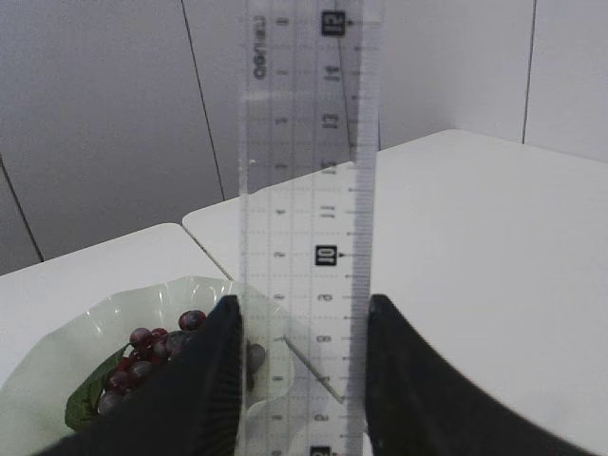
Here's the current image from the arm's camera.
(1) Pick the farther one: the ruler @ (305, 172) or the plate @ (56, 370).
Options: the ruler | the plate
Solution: the plate
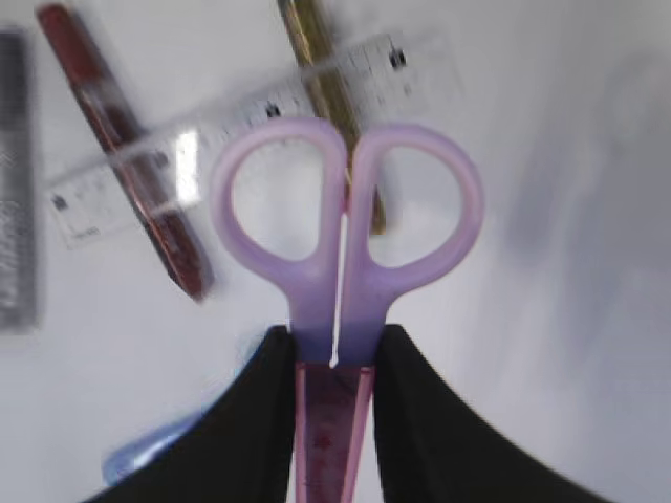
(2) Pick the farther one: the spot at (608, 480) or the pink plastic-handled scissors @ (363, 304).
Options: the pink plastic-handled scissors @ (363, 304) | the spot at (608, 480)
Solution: the spot at (608, 480)
